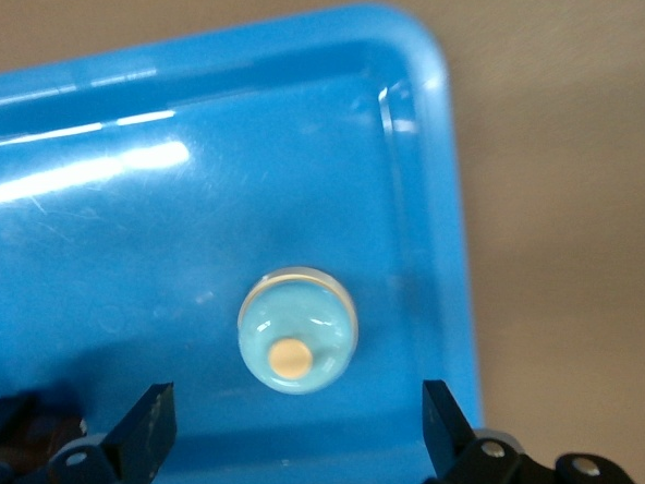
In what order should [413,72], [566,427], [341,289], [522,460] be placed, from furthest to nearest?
1. [566,427]
2. [341,289]
3. [413,72]
4. [522,460]

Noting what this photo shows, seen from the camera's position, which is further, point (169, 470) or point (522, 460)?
point (169, 470)

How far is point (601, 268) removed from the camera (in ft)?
0.755

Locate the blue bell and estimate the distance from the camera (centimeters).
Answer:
[299, 345], 20.8 centimeters

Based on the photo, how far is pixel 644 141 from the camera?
0.213 meters

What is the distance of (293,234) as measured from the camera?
231mm

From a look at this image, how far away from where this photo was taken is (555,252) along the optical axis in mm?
229

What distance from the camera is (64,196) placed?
0.233 metres

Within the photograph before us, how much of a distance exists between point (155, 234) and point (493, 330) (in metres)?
0.199

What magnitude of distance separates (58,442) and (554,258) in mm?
289

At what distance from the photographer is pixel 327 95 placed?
8.42 inches

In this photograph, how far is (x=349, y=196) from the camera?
0.225 metres

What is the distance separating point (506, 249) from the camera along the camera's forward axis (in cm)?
23.0

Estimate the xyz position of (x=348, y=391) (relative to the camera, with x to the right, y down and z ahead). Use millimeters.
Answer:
(15, 89, 252)

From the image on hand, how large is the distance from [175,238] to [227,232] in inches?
1.16

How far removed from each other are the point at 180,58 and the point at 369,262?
0.448 ft

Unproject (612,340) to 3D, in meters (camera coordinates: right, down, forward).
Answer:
(0.167, 0.057, 0.239)

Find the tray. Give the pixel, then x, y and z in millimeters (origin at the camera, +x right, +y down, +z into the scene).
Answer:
(107, 236), at (-121, -3, 237)
